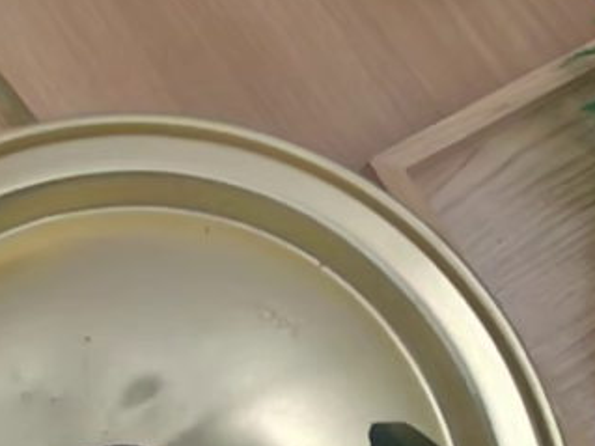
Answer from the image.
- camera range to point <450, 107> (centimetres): 25.9
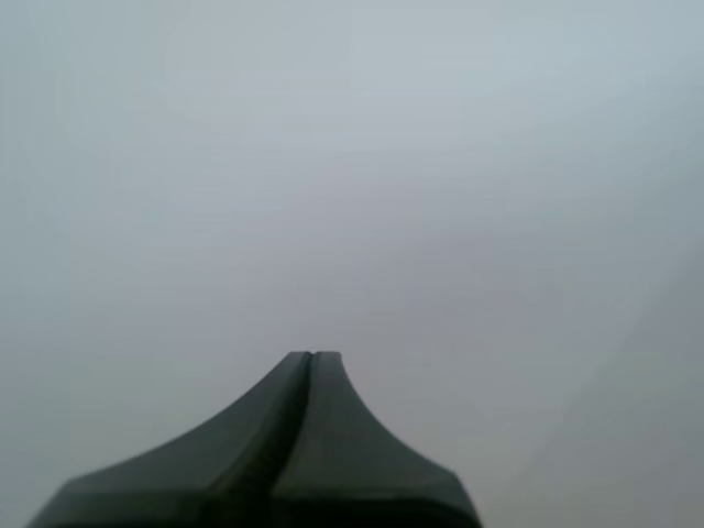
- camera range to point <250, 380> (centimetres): 36.8
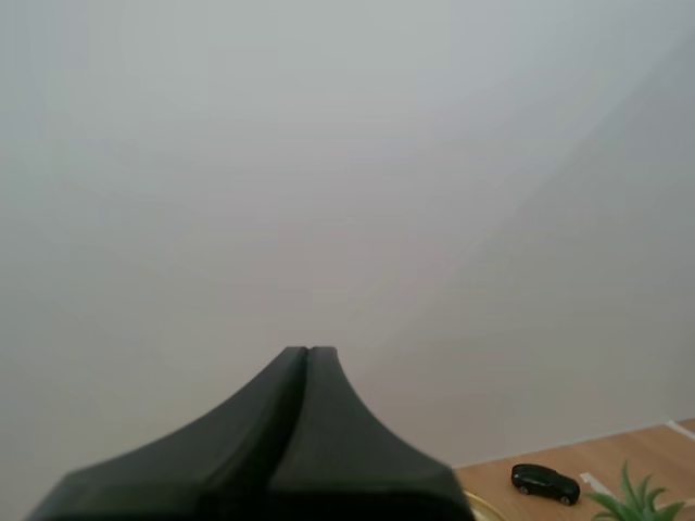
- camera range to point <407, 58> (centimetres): 47.5
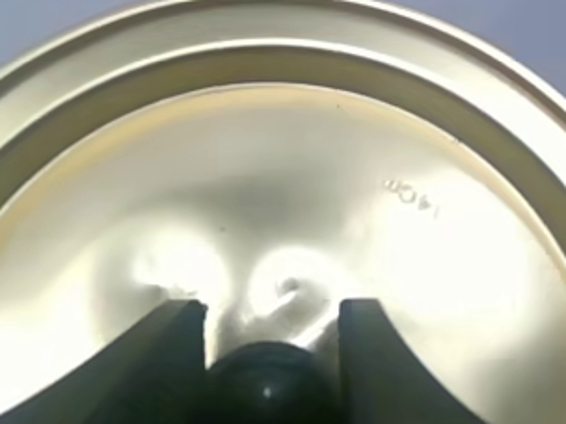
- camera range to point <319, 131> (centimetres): 15.5
